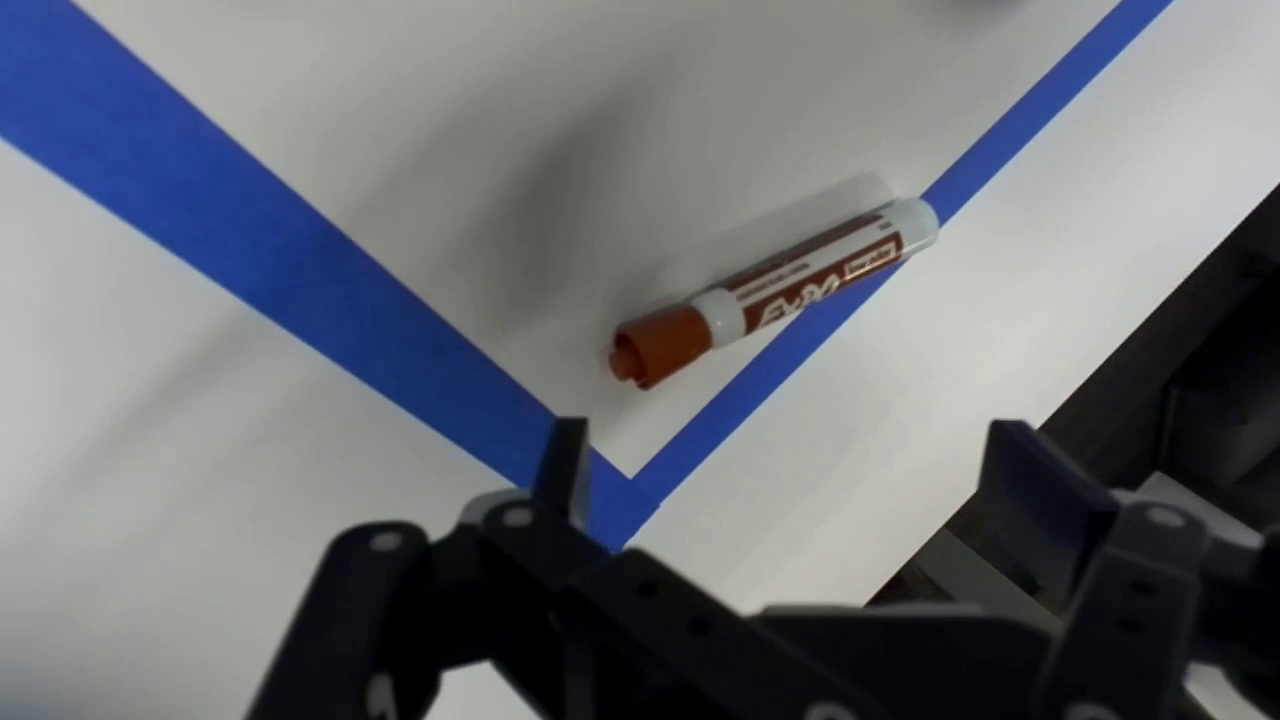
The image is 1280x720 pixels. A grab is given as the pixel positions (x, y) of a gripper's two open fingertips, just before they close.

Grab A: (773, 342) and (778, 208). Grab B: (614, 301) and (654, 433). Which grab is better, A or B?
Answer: A

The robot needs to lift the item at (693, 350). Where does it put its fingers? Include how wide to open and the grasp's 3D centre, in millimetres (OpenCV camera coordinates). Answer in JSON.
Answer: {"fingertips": [[780, 324], [782, 223]], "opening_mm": 38, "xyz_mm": [44, -27, 228]}

